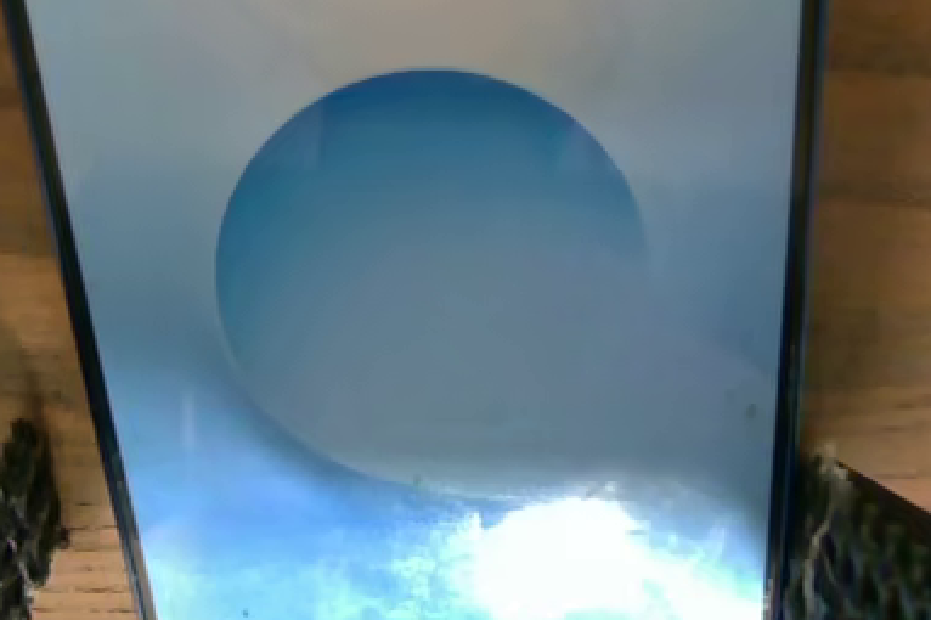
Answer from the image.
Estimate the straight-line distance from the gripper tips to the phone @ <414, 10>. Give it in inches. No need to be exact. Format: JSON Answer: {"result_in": 2}
